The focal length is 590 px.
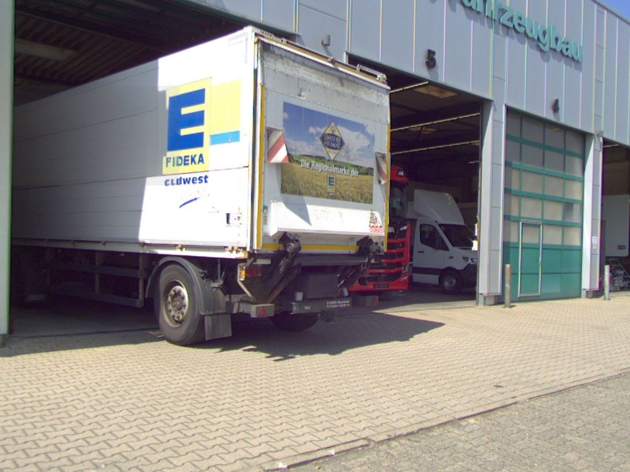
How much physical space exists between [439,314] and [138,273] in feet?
20.3

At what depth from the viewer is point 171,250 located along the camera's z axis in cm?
751

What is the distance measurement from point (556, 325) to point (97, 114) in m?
8.64

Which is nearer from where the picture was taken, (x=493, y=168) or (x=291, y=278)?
(x=291, y=278)

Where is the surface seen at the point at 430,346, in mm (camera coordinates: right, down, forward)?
(1594, 1481, 8125)

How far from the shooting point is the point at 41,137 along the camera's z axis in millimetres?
10075

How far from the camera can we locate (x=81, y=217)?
9025 mm

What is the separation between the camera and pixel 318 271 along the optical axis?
303 inches

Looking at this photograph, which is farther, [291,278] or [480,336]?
[480,336]

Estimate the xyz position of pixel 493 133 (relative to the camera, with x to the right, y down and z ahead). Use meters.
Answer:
(4.20, -2.32, 13.95)

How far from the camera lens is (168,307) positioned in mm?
7699

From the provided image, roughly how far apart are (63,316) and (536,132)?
40.5 feet

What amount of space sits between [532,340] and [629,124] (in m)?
12.9

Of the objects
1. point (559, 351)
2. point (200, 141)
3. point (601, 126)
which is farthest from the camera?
point (601, 126)

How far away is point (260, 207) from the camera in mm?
6446

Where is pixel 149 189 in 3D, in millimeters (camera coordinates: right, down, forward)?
(-2189, -590, 7767)

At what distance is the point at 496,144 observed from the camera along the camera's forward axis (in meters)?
14.1

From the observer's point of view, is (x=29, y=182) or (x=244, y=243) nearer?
(x=244, y=243)

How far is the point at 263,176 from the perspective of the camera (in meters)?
6.52

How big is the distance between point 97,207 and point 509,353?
623 cm

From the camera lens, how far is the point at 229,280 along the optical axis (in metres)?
7.28

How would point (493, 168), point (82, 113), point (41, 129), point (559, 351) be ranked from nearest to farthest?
point (559, 351) < point (82, 113) < point (41, 129) < point (493, 168)

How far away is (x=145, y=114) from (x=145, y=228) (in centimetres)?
148
